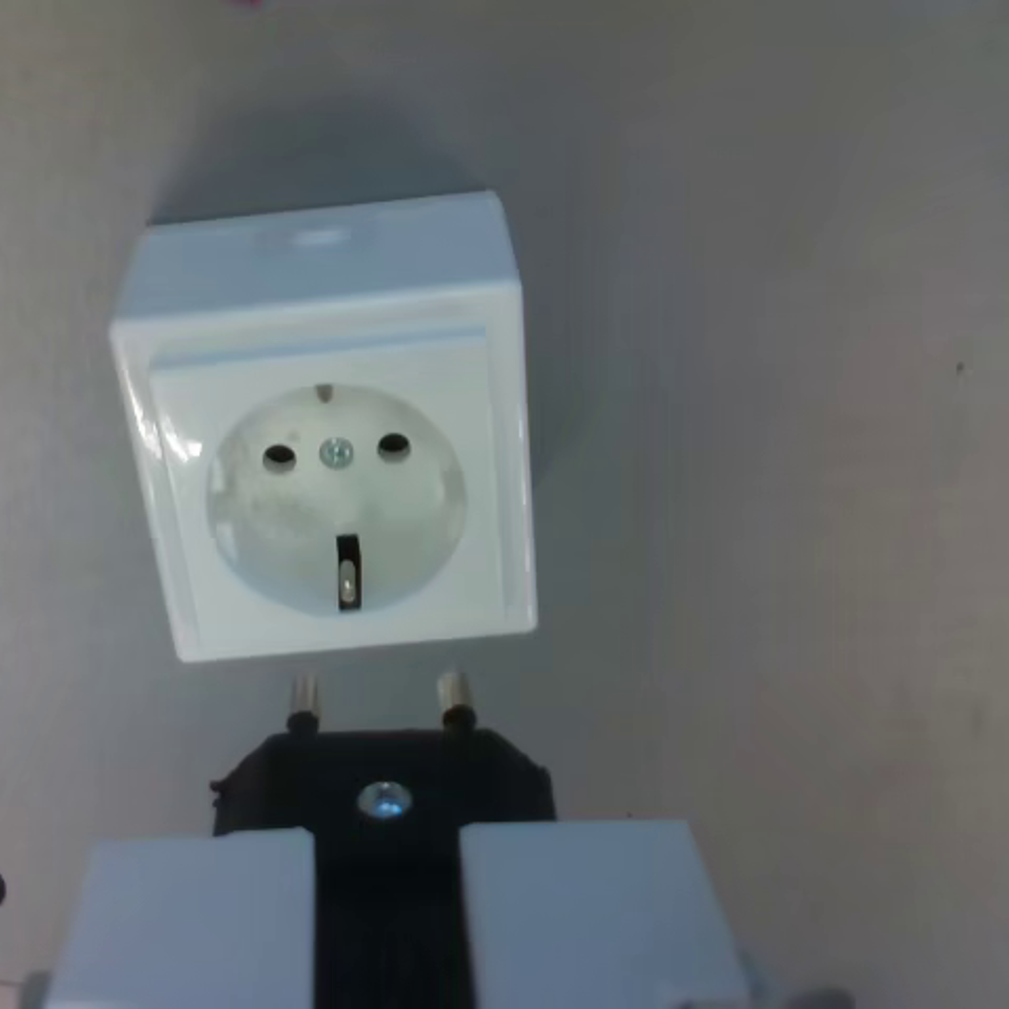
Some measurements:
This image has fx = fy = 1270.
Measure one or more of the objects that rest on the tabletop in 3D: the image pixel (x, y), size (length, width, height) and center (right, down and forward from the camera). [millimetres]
- white power socket: [326, 406], [60, 57, 51], [-27, -15, 206] mm

